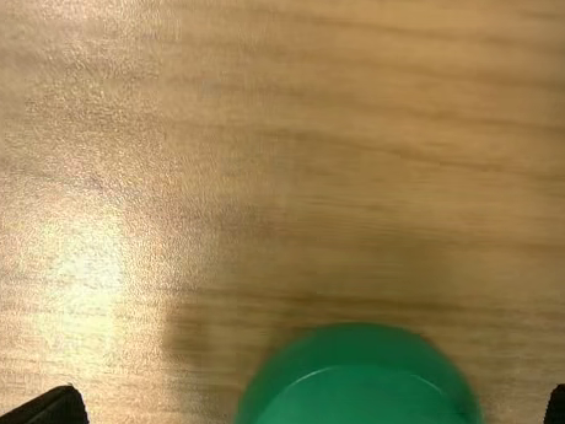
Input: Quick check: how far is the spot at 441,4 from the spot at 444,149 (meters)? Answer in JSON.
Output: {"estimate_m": 0.032}
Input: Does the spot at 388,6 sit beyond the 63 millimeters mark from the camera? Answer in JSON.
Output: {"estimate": true}
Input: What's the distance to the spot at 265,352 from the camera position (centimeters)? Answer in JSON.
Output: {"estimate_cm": 11.7}
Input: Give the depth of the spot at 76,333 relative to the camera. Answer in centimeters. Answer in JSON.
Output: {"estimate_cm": 12.2}
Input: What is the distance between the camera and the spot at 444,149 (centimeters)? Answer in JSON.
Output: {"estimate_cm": 10.9}
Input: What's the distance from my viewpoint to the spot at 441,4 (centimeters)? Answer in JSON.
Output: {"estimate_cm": 10.7}
